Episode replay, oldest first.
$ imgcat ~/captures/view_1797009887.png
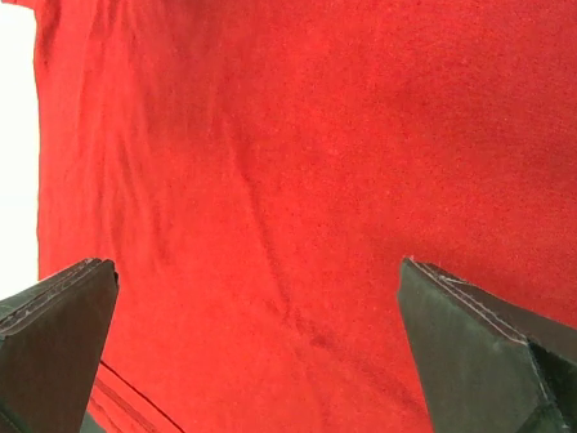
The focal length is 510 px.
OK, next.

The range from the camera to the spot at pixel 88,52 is 16 in.
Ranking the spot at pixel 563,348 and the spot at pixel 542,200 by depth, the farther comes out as the spot at pixel 542,200.
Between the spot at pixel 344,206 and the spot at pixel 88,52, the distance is 11 in.
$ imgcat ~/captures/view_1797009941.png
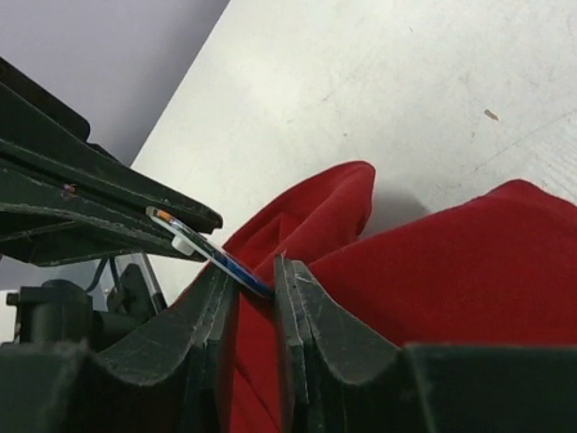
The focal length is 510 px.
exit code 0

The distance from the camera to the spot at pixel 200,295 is 4 in.
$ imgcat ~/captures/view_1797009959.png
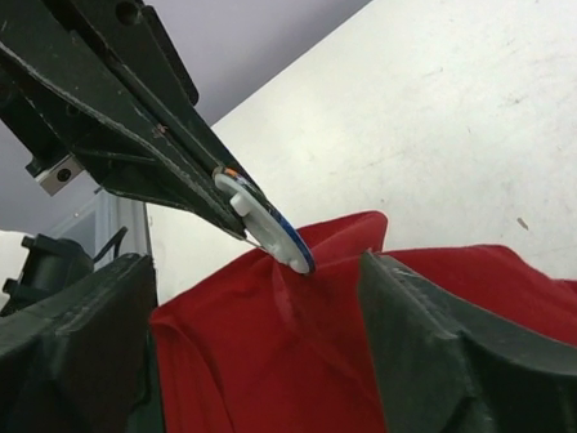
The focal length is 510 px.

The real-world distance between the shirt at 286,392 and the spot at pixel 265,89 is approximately 16 in.
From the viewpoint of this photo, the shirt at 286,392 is 16 in away.
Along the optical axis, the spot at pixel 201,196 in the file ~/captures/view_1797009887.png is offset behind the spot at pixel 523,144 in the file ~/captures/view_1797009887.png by 5 in.
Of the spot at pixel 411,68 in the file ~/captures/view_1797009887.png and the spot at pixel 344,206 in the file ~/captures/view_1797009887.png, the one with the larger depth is the spot at pixel 344,206 in the file ~/captures/view_1797009887.png.
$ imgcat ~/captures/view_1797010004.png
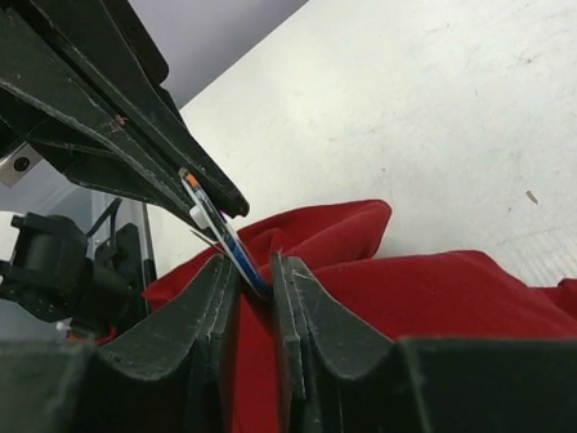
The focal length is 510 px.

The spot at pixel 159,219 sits 24 in from the camera.
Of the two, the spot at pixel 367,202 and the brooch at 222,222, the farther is the spot at pixel 367,202.
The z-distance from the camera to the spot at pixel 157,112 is 6 in.
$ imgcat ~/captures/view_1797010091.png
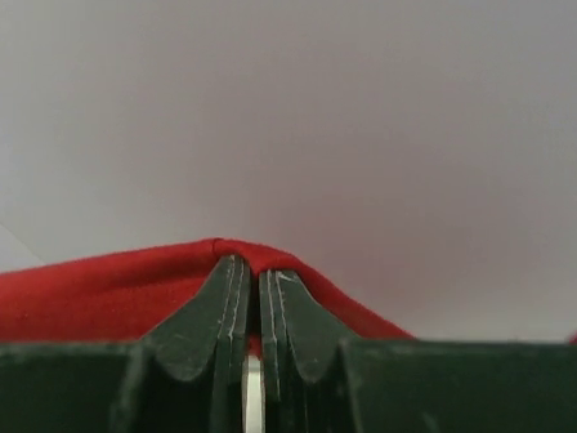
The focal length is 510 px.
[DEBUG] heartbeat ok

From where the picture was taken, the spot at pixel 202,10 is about 18 in away.
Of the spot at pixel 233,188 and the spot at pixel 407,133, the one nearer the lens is the spot at pixel 407,133.
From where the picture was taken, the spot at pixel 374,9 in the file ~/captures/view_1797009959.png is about 25 in away.
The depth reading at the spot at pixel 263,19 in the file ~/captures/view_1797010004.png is 27 in.
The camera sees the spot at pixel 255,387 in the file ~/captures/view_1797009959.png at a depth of 17 in.
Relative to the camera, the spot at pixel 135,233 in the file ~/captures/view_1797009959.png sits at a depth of 26 in.
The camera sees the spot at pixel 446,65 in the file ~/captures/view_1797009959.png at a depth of 20 in.
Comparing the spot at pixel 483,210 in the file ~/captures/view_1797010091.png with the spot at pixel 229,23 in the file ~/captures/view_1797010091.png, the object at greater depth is the spot at pixel 483,210 in the file ~/captures/view_1797010091.png.
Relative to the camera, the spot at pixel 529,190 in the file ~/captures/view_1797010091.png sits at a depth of 20 in.
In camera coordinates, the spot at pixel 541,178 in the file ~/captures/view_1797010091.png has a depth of 20 in.
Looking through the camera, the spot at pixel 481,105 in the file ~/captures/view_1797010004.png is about 17 in away.
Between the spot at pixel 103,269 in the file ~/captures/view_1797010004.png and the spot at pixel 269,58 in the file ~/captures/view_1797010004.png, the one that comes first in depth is the spot at pixel 103,269 in the file ~/captures/view_1797010004.png.
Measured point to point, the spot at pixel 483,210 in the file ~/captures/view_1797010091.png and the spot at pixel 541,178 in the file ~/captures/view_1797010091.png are 3 in apart.
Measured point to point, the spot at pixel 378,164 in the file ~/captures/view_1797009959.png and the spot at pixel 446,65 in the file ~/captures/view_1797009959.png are 5 in apart.
